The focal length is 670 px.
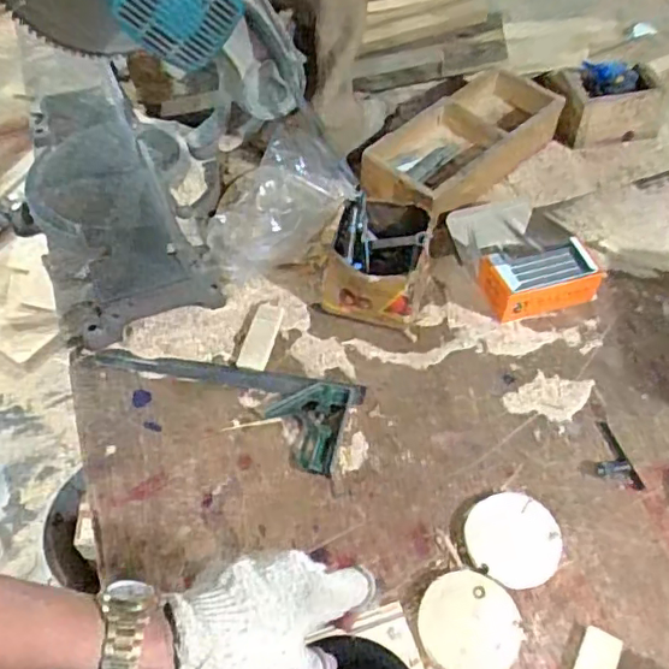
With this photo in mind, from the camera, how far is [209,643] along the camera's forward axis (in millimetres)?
378

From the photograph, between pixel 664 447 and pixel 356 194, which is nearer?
pixel 664 447

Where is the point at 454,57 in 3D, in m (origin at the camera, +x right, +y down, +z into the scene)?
(0.160, -0.371, 0.901)

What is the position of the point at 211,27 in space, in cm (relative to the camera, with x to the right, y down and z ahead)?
(-10.1, -25.1, 54.9)

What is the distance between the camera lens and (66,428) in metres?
1.492

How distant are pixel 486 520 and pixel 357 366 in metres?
0.206

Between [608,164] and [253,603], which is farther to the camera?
[608,164]

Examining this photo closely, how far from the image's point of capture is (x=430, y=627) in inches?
21.32

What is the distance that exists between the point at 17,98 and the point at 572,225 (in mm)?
1999

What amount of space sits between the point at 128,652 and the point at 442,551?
30.3cm

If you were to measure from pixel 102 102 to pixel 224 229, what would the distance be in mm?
309

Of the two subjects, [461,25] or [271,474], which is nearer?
[271,474]

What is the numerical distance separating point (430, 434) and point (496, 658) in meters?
0.206

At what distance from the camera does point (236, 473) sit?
0.640 meters

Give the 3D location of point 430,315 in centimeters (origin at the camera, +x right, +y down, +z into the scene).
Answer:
(10.5, -2.1, 74.1)

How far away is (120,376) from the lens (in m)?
0.716

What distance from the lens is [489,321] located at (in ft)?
2.385

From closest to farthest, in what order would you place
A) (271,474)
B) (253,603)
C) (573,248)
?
(253,603)
(271,474)
(573,248)

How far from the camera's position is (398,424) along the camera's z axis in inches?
26.33

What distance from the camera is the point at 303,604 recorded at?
0.402m

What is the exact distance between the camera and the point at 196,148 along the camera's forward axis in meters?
0.839

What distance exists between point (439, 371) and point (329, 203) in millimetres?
235

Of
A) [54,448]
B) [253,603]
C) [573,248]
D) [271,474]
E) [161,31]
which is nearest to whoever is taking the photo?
[253,603]
